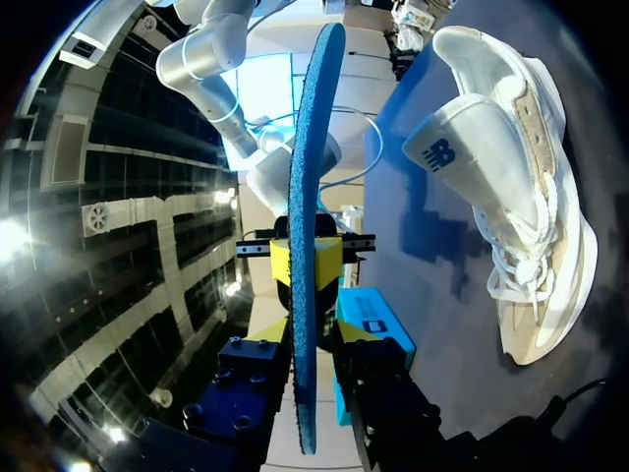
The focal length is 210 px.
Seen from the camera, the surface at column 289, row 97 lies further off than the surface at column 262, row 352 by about 49.8 inches.
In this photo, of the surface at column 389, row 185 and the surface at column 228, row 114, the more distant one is the surface at column 389, row 185.
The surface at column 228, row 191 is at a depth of 222.7 inches.
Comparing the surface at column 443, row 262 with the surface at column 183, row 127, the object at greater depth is the surface at column 183, row 127.
